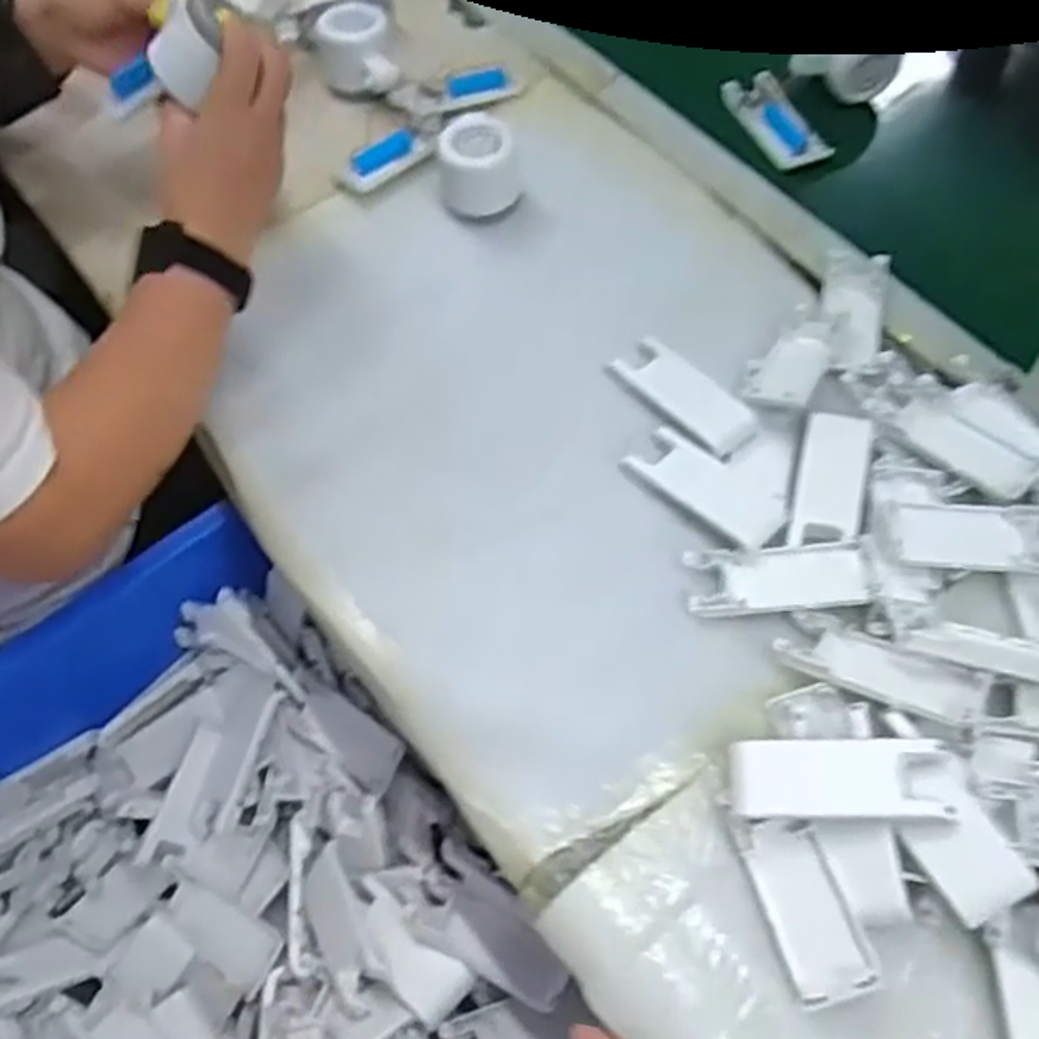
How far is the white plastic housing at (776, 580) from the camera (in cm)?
57.0
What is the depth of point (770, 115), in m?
0.780
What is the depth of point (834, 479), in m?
0.589
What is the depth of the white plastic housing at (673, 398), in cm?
64.5
